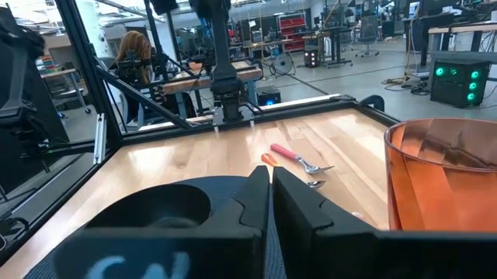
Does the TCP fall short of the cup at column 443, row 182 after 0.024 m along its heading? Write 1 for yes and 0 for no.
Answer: 1
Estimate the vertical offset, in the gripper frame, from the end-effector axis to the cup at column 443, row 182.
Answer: 0.026 m down
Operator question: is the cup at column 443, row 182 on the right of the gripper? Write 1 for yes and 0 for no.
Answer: 1
